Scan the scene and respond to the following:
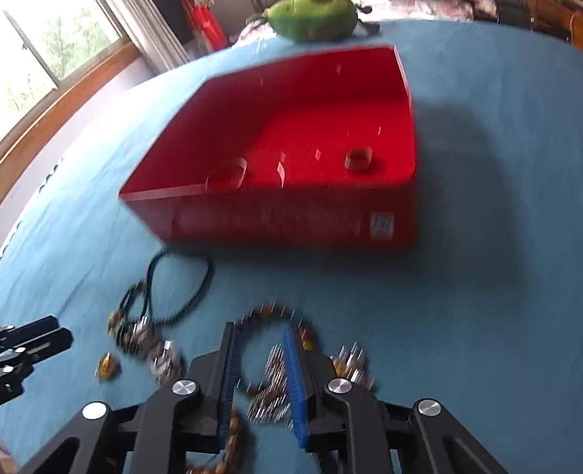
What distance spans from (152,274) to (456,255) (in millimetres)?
261

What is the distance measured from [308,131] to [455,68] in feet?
0.836

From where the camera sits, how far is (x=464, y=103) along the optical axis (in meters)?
0.280

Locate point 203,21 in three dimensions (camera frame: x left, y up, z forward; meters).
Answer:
(0.625, 1.716, 1.816)

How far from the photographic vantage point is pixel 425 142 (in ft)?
0.852

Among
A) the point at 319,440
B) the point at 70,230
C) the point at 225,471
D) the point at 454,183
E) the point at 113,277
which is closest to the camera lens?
the point at 319,440

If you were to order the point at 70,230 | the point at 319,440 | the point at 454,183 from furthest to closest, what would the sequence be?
the point at 70,230 > the point at 454,183 > the point at 319,440

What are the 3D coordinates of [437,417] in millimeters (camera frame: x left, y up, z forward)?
(-41, -47, 61)

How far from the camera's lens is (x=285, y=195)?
18.0 cm

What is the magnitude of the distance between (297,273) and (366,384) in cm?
9.4

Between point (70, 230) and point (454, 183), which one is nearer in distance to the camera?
point (454, 183)

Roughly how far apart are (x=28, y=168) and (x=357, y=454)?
1667 millimetres

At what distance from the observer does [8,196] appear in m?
0.918

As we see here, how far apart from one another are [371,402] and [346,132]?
0.928 ft

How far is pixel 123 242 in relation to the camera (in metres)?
0.302

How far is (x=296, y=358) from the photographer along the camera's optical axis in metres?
0.092

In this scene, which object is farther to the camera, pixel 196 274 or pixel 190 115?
pixel 190 115

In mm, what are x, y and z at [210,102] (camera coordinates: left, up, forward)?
(103, 182, 356)

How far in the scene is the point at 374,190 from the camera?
6.27 inches

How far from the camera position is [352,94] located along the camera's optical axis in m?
0.329

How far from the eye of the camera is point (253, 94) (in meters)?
0.361

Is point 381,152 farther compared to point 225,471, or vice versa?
point 381,152

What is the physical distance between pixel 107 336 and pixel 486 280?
32.1 cm
